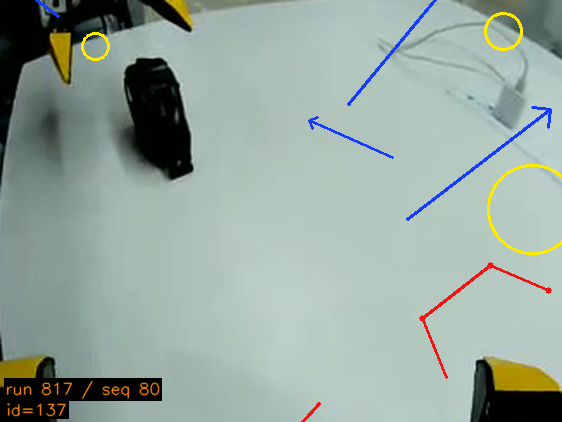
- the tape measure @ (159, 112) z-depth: 0.304 metres
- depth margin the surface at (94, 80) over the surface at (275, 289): 0.177 metres
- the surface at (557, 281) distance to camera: 0.250 metres
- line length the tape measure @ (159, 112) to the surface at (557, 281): 0.387 metres
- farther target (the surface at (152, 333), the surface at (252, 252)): the surface at (252, 252)
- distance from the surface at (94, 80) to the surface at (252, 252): 0.348 metres
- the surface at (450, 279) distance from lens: 0.255 metres
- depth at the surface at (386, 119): 0.377 metres
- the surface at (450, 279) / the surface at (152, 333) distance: 0.217 metres
